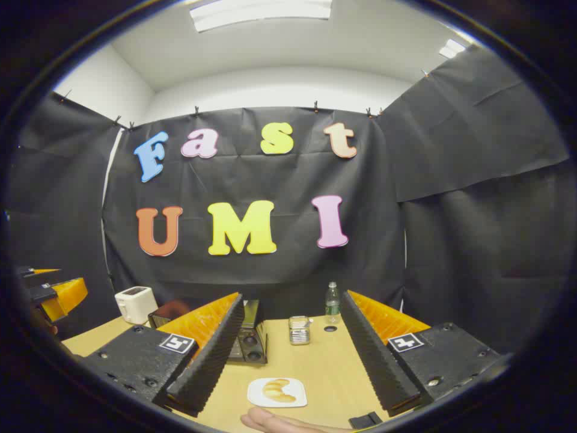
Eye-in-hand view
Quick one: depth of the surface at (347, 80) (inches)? 55.2 in.
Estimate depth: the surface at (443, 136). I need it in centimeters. Somewhere near 65.2 cm.
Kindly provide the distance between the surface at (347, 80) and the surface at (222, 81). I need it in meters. The distance is about 1.193 m.
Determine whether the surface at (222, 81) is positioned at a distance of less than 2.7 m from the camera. Yes.
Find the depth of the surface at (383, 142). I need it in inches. Somewhere near 45.0 in.
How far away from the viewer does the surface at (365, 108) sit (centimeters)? 129.5 cm or so.
